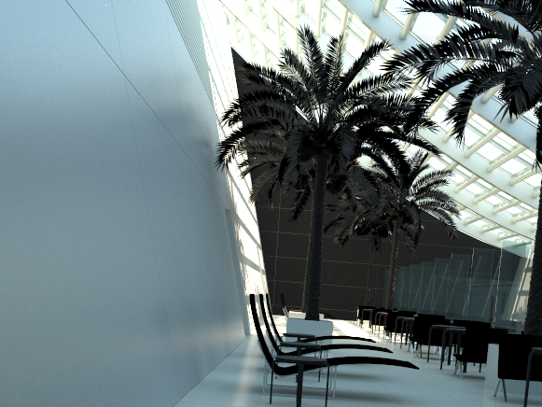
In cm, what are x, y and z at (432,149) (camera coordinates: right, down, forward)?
(345, -113, 1790)

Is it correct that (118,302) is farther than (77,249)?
Yes

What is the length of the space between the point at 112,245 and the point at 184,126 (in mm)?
7366

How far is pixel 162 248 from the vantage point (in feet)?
30.0

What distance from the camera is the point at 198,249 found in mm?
12667

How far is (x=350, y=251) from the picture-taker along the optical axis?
4249 cm

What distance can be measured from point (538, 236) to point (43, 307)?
924 centimetres

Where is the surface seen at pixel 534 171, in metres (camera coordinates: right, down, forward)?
(8.56, -1.08, 26.90)

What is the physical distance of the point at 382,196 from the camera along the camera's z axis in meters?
32.1

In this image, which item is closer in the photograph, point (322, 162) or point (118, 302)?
point (118, 302)

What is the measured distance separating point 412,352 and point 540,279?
764 centimetres

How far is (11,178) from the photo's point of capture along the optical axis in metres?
4.48

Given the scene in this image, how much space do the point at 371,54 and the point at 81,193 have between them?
12.7 m

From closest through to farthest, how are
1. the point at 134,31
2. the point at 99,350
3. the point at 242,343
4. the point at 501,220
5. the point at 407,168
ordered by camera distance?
the point at 99,350
the point at 134,31
the point at 242,343
the point at 407,168
the point at 501,220

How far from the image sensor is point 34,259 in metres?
4.56

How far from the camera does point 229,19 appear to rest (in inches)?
1681

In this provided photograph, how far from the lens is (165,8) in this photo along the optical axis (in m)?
14.1

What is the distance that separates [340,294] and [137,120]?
111 feet

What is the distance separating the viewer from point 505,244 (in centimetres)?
1724

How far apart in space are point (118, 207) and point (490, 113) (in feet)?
61.3

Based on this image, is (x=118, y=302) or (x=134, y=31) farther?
(x=134, y=31)

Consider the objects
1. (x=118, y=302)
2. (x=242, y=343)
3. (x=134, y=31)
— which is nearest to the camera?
(x=118, y=302)

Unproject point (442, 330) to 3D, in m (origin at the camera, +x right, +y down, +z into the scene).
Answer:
(3.84, 2.77, 17.95)
